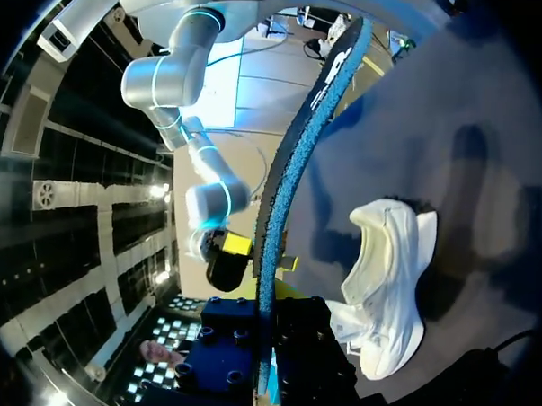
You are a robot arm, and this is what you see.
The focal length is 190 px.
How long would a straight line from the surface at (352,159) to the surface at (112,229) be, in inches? 219.9in
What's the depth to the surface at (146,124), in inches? 179.1in
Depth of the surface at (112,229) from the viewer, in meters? 3.745m
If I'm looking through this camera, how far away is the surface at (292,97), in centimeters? 216.9cm
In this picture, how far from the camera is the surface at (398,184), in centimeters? 27.5cm
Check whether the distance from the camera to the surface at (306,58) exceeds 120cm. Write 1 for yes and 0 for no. 1
